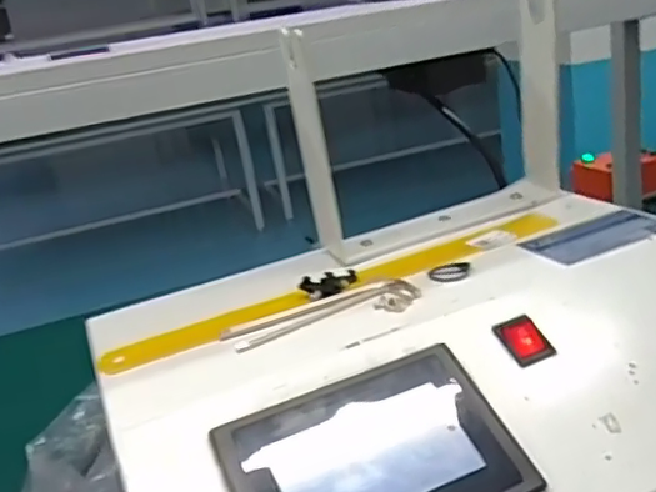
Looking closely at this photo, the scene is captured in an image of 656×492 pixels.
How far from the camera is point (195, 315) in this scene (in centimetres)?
50.3

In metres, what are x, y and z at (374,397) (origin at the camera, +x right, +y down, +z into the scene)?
(0.025, 0.081, 0.384)

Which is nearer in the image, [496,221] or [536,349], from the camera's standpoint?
[536,349]

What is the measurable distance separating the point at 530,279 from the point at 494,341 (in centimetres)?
6.2

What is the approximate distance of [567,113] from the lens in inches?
51.57

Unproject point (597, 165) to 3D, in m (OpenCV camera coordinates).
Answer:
(0.490, -0.146, 1.296)

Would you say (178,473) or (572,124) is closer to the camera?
(178,473)

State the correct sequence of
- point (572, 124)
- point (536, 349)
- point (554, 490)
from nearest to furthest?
point (554, 490) < point (536, 349) < point (572, 124)

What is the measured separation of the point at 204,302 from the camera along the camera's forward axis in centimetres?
52.3

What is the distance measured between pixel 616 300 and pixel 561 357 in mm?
59

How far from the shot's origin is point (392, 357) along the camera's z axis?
15.96 inches

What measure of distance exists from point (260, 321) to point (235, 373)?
5.3 centimetres

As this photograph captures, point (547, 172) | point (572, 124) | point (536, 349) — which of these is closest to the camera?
point (536, 349)

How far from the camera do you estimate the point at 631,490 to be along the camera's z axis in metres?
0.343

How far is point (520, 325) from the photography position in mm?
418

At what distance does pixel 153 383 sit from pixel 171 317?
9.9 cm

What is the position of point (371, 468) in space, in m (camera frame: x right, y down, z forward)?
(0.021, 0.109, 0.353)

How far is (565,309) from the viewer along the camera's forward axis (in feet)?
1.411

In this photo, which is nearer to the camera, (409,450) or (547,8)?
(409,450)

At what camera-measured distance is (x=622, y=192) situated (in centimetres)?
103.1

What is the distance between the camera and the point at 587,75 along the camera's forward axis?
4.116 ft

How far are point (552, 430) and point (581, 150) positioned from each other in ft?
3.432

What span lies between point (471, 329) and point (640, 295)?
11.1 centimetres
